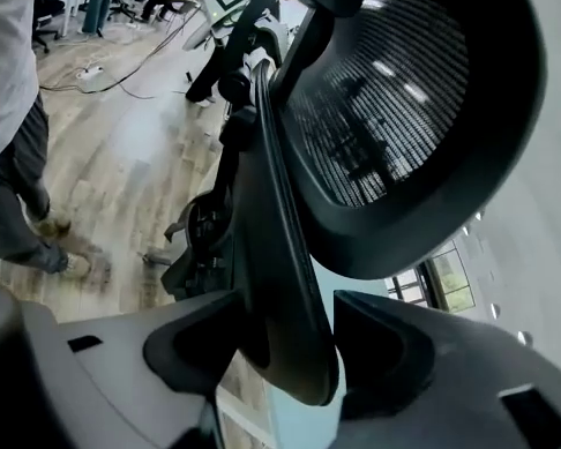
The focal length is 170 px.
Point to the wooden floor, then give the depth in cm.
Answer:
(129, 137), 101.7 cm

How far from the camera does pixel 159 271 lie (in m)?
0.93

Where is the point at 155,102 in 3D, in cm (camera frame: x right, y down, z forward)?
(-125.1, -116.6, 125.0)

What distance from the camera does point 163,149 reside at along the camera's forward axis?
1.20m

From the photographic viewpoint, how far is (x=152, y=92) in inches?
49.49

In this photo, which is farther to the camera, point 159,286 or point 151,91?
point 151,91

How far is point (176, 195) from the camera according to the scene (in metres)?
1.17

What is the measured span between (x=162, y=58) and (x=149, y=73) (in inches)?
21.29

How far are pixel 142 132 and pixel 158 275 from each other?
45.35 inches

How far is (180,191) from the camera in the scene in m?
1.21

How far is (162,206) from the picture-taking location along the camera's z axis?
3.521ft

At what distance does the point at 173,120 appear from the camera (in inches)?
53.05

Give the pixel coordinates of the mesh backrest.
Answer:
(386, 102)

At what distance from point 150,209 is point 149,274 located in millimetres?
421

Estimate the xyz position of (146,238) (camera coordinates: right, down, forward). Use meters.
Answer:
(-0.834, 0.105, 0.939)

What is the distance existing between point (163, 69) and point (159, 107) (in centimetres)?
83.1

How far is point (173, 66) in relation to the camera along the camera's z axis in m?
1.55
